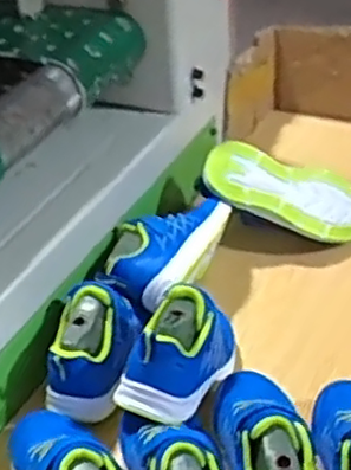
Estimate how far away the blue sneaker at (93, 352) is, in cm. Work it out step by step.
Edge pixels: (111, 285), (67, 416)
Real size across the view ≈ 13.3 cm
Size in pixels = √((111 − 67)² + (416 − 285)²) = 138 px
Focal length ≈ 800 px
Distance = focal length × real size ÷ size in pixels = 800 × 13.3 ÷ 138 = 77.1 cm
